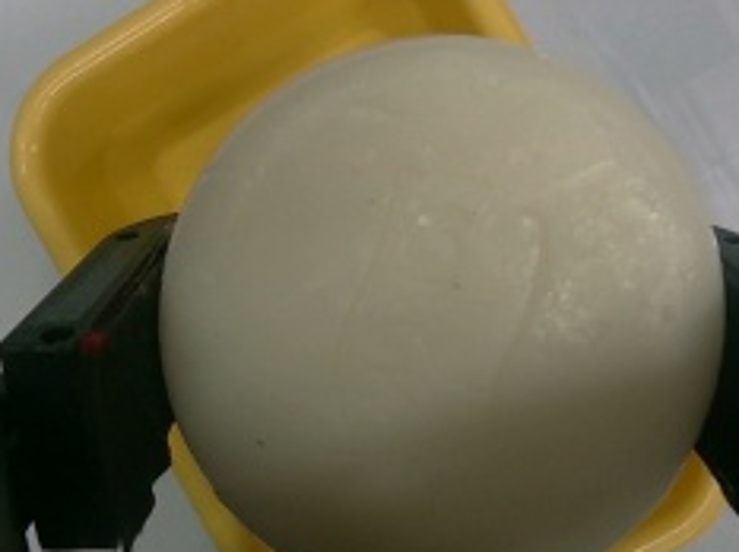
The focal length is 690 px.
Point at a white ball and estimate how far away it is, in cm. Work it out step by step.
Location: (445, 274)
Edges: (163, 318), (721, 318)
Apparent size = 721 − 163 = 558 px
Physical size ≈ 6.3 cm
Distance from the camera = focal length × physical size ÷ apparent size = 690 × 6.3 ÷ 558 = 7.8 cm
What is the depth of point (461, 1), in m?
0.119
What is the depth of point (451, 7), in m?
0.123
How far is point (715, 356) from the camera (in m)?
0.077
